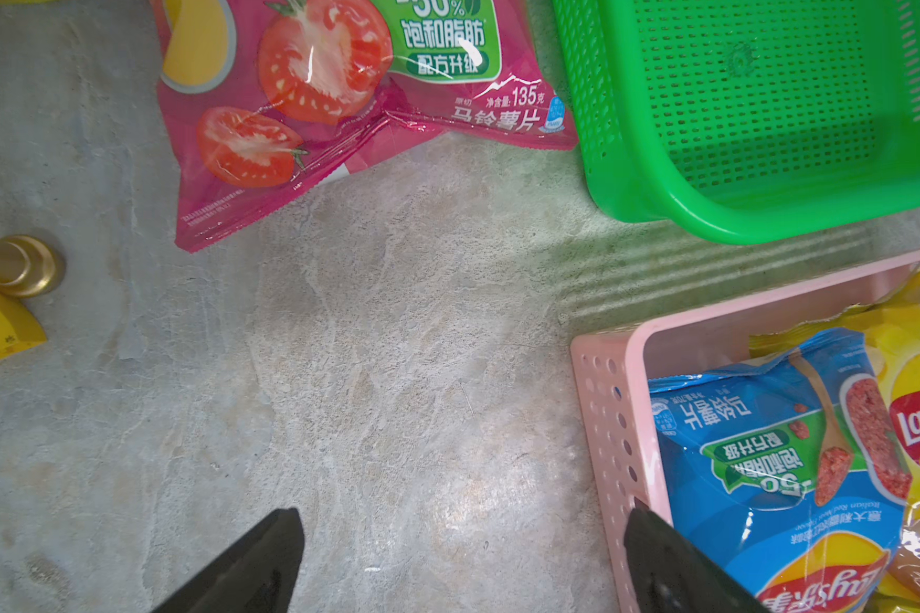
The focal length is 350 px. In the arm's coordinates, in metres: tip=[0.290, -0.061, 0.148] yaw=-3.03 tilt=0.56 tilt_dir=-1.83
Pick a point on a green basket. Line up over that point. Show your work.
Green basket: at (774, 115)
Spot straight below the gripper: (421, 414)
Offset right in the picture ≈ 0.291 m
Offset up in the picture ≈ 0.217 m
Picture right, in the arm's axes = (cos(yaw), sin(yaw)) = (cos(-3.03), sin(-3.03)) = (-0.994, -0.111)
Picture up, in the arm's axes = (-sin(yaw), cos(yaw)) = (0.111, -0.994)
Move = offset right * picture right + offset up * picture up = 0.291 * (-0.994, -0.111) + 0.217 * (0.111, -0.994) = (-0.265, -0.248) m
Target = tip + move = (0.290, -0.061) + (-0.265, -0.248) = (0.025, -0.309) m
Distance to move = sqrt((-0.265)^2 + (-0.248)^2) = 0.363 m
Lined up already (within 0.02 m)? 0.363 >= 0.02, so no
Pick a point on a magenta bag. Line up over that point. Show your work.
Magenta bag: at (306, 85)
Spot straight below the gripper: (421, 414)
Offset right in the picture ≈ -0.054 m
Offset up in the picture ≈ 0.141 m
Picture right, in the arm's axes = (cos(yaw), sin(yaw)) = (cos(-3.03), sin(-3.03)) = (-0.994, -0.111)
Picture up, in the arm's axes = (-sin(yaw), cos(yaw)) = (0.111, -0.994)
Move = offset right * picture right + offset up * picture up = -0.054 * (-0.994, -0.111) + 0.141 * (0.111, -0.994) = (0.069, -0.134) m
Target = tip + move = (0.290, -0.061) + (0.069, -0.134) = (0.359, -0.195) m
Distance to move = sqrt(0.069^2 + (-0.134)^2) = 0.151 m
Lined up already (within 0.02 m)? 0.151 >= 0.02, so no
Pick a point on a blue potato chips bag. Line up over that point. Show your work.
Blue potato chips bag: at (785, 507)
Spot straight below the gripper: (421, 414)
Offset right in the picture ≈ 0.185 m
Offset up in the picture ≈ -0.039 m
Picture right, in the arm's axes = (cos(yaw), sin(yaw)) = (cos(-3.03), sin(-3.03)) = (-0.994, -0.111)
Picture up, in the arm's axes = (-sin(yaw), cos(yaw)) = (0.111, -0.994)
Move = offset right * picture right + offset up * picture up = 0.185 * (-0.994, -0.111) + (-0.039) * (0.111, -0.994) = (-0.188, 0.018) m
Target = tip + move = (0.290, -0.061) + (-0.188, 0.018) = (0.102, -0.043) m
Distance to move = sqrt((-0.188)^2 + 0.018^2) = 0.189 m
Lined up already (within 0.02 m)? 0.189 >= 0.02, so no
